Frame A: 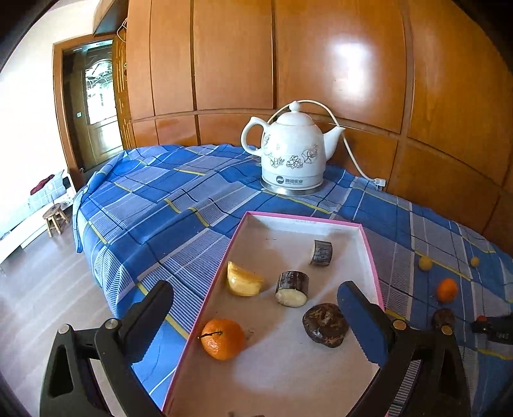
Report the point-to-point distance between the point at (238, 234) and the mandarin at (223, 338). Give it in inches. around 6.2in
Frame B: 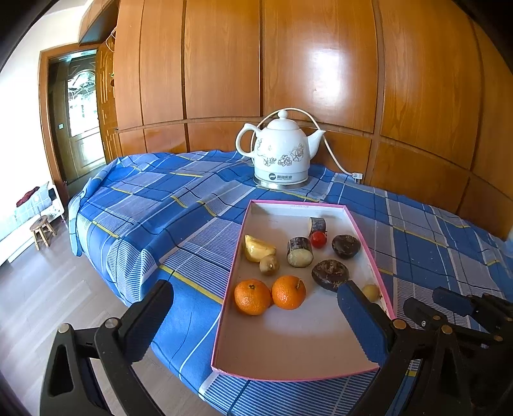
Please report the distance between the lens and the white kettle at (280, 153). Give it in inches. around 17.5in
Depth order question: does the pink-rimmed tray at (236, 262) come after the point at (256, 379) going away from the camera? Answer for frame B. yes
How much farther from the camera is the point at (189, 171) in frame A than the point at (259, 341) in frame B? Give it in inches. 14.6in
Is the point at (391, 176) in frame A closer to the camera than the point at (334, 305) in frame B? no
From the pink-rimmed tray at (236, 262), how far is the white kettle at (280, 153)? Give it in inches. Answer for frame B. around 11.8in
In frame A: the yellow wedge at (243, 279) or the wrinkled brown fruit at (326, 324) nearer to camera the wrinkled brown fruit
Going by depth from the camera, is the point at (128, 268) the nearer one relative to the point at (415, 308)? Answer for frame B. no
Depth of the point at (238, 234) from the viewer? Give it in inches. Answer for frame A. around 11.1in
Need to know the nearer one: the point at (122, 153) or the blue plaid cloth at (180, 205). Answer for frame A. the blue plaid cloth at (180, 205)
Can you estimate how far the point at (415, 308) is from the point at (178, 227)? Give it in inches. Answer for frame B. around 13.8in
